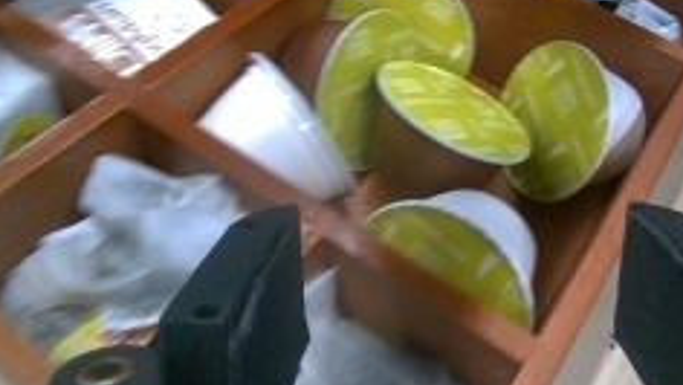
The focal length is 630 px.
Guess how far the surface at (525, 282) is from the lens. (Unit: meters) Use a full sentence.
The surface at (525, 282) is at a depth of 0.150 meters.

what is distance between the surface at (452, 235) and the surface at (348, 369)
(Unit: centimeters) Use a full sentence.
The distance from the surface at (452, 235) to the surface at (348, 369) is 4.1 centimeters.

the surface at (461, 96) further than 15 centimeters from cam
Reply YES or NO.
YES

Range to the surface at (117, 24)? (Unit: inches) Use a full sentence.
The camera is separated from the surface at (117, 24) by 8.2 inches.

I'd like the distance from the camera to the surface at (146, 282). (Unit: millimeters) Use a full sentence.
The range from the camera to the surface at (146, 282) is 142 millimeters.

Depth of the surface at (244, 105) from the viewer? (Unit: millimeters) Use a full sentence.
Relative to the camera, the surface at (244, 105) sits at a depth of 180 millimeters.

